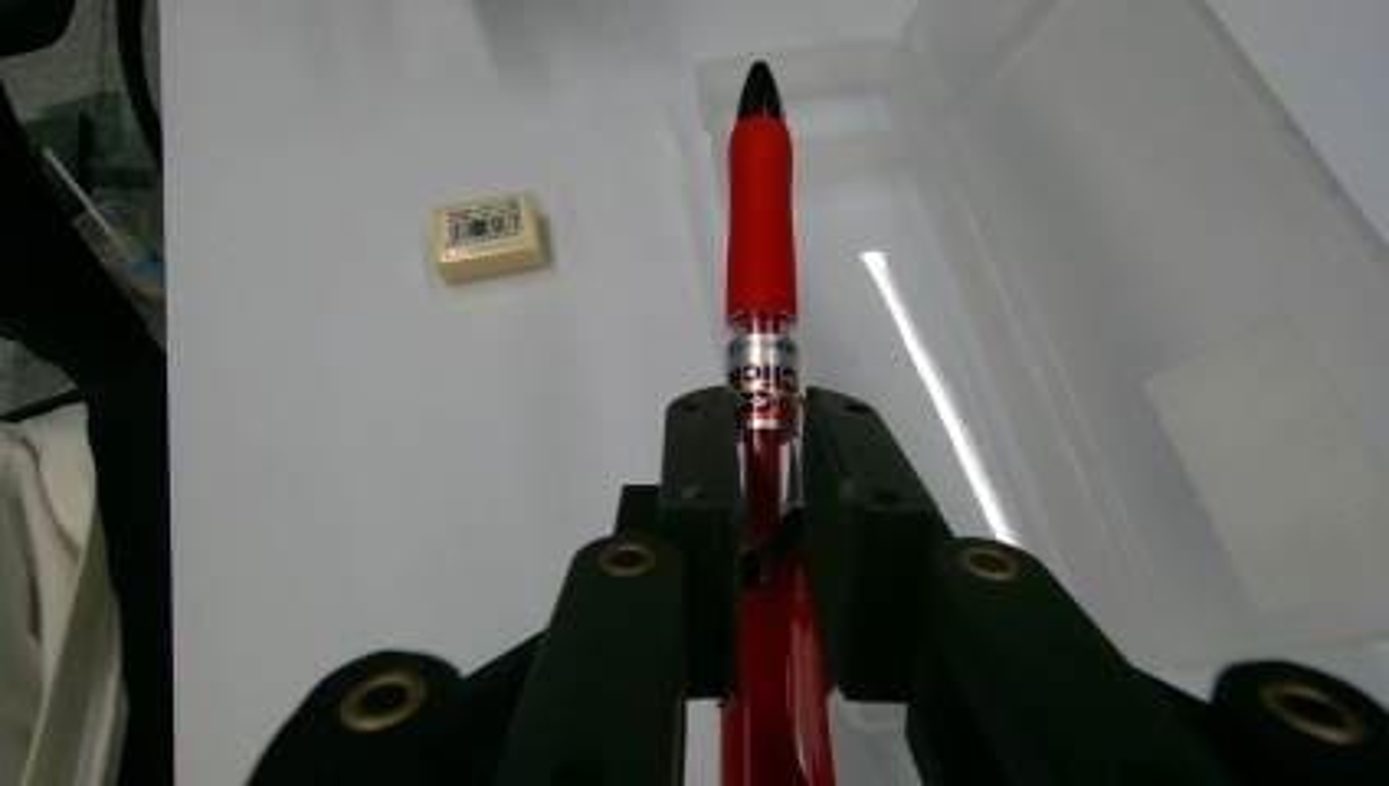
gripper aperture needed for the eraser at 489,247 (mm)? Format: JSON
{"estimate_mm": 32}
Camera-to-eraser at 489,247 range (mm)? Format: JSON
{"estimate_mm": 220}
